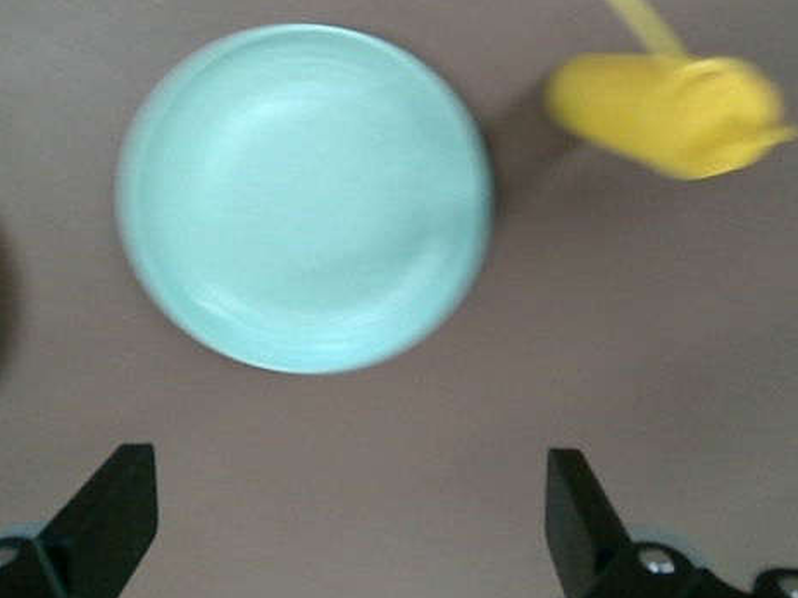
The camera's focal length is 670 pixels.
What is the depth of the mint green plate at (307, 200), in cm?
37.8
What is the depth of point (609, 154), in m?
0.404
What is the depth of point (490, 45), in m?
0.381
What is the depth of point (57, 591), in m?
0.102
